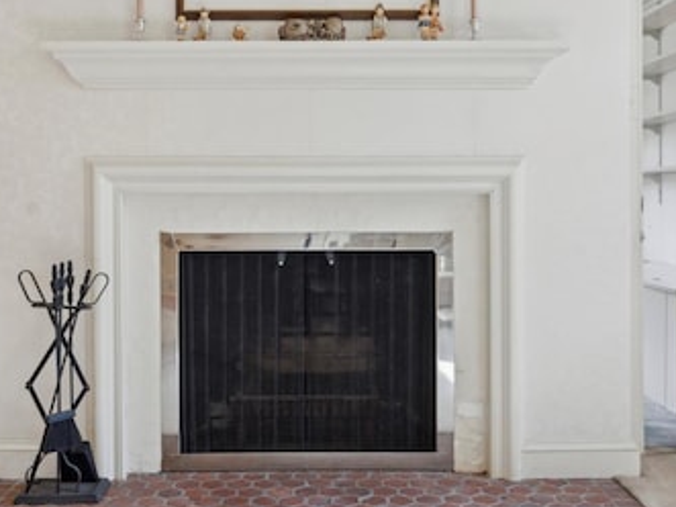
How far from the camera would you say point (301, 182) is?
3206 millimetres

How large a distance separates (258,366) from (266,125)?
0.91 meters

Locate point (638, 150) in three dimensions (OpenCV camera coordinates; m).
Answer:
(1.12, -0.39, 3.30)

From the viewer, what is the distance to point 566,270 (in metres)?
3.28

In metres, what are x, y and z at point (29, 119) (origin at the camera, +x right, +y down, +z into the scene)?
(-1.14, -0.50, 3.19)

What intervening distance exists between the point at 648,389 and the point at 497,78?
82.4 inches

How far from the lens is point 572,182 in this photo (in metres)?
3.26

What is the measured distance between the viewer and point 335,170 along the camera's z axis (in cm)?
319

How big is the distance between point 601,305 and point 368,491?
109cm

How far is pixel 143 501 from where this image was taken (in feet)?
9.89

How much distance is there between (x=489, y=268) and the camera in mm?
3306

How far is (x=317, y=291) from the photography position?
334 centimetres

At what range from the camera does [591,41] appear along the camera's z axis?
3.23 meters

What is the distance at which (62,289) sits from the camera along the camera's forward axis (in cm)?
299

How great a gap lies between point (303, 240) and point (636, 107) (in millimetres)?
1344

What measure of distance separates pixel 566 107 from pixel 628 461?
4.32 feet

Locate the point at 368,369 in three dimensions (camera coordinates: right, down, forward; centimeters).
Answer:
(11, 44, 338)

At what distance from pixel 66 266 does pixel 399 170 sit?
124 cm
